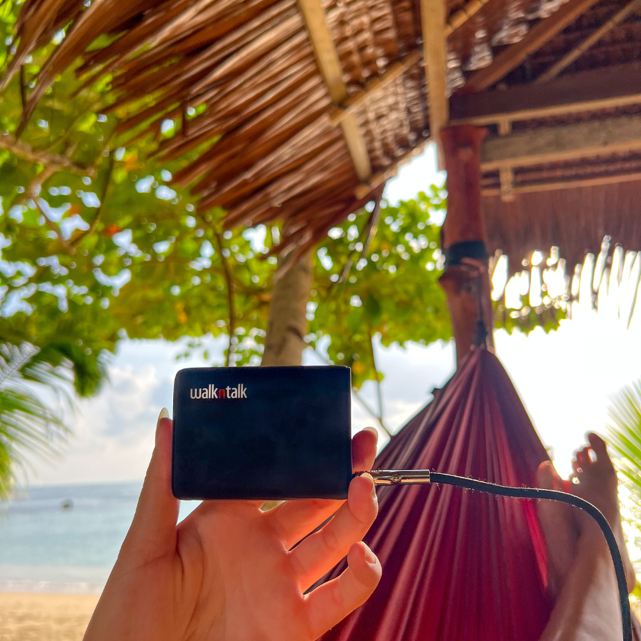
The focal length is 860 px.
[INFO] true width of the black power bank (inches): 3.7
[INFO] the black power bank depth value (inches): 17.9
